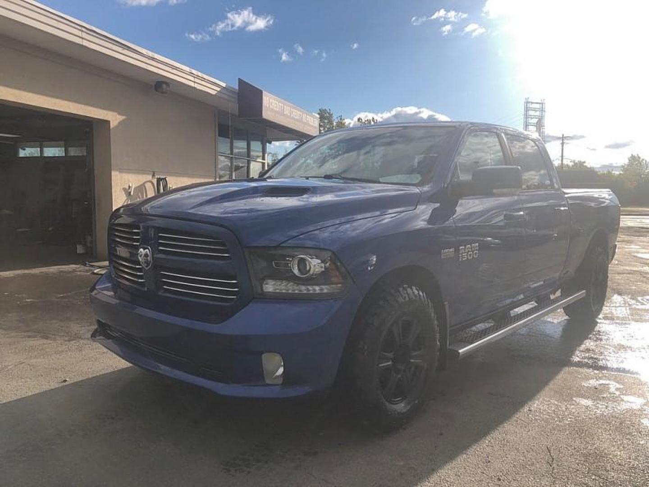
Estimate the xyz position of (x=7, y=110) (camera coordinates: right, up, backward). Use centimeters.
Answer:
(-654, 274, -1060)

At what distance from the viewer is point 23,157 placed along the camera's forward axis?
1403cm

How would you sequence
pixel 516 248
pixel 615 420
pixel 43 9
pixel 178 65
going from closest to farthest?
pixel 615 420 < pixel 516 248 < pixel 43 9 < pixel 178 65

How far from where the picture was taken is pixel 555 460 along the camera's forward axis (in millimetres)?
2916

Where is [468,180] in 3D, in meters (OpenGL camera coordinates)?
(1.02, 0.44, -3.62)

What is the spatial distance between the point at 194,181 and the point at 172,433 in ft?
34.1

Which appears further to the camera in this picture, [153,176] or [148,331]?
[153,176]

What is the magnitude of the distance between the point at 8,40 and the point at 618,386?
30.3 ft

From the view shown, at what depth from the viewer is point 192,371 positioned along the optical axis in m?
2.76

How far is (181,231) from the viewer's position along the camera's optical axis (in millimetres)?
2826

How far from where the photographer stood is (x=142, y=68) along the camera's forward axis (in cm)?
979

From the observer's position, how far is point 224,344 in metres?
2.55

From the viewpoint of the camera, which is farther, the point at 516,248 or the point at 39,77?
the point at 39,77

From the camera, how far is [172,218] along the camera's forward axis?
289 centimetres

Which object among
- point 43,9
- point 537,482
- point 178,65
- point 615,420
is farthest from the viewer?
point 178,65

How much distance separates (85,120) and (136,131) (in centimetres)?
102

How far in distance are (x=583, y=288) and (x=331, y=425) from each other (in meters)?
3.97

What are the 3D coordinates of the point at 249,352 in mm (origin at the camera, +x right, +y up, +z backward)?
(-373, -538, -2543)

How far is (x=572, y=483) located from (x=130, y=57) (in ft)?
31.1

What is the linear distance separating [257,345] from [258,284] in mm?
308

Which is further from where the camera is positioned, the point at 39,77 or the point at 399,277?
the point at 39,77

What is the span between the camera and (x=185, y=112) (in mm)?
12398

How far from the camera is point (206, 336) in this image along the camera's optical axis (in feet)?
8.56
